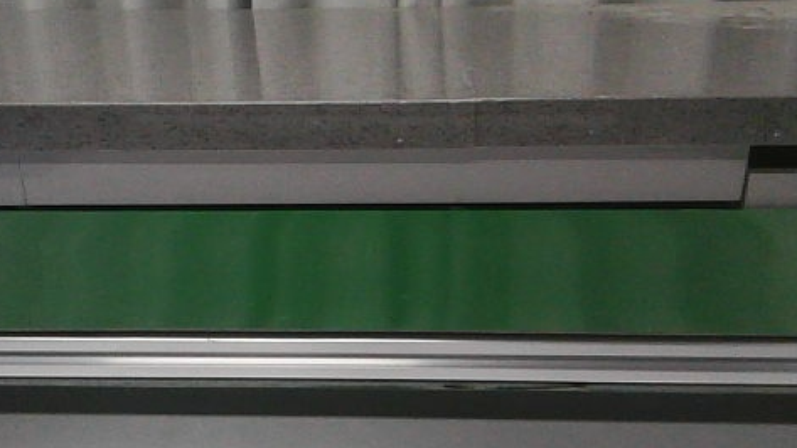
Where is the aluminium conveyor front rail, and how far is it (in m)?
(275, 359), 0.366 m
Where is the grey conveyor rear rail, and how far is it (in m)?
(543, 182), 0.680 m
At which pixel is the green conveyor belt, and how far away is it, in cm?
(708, 273), 40.3 cm
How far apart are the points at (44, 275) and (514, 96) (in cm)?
38.7
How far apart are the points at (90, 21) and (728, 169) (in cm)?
100.2
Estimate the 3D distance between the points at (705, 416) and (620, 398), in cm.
4.0
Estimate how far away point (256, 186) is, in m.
0.695
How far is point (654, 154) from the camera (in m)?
0.670
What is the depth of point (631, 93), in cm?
64.1
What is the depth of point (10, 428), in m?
0.414
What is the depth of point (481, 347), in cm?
35.6
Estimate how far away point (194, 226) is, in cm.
47.1
